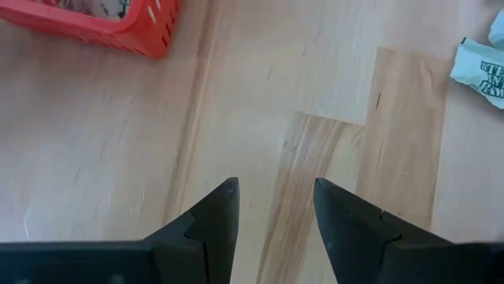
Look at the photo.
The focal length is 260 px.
Laterally, the red basket near (138, 35) lies away from the gripper tips by 5.8 cm left.
In the wrist camera image, the vertical offset of the red basket near (138, 35) from the gripper's pointing line is 6.2 cm up.
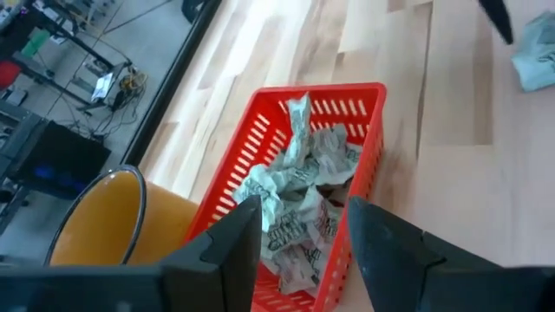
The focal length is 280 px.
Laterally, the red basket near (348, 104) lies away from the gripper tips by 3.8 cm right.
In the wrist camera image, the vertical offset of the red basket near (348, 104) from the gripper's pointing line is 2.3 cm up.
